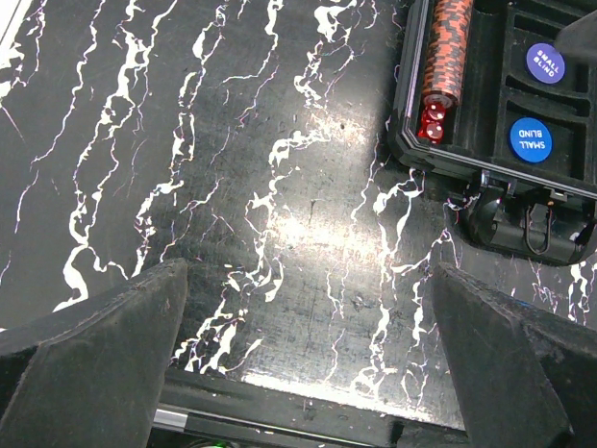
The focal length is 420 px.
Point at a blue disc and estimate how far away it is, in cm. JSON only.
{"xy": [532, 140], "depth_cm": 42.7}
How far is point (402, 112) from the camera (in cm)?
36.8
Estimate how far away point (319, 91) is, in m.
0.404
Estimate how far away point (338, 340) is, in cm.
36.8
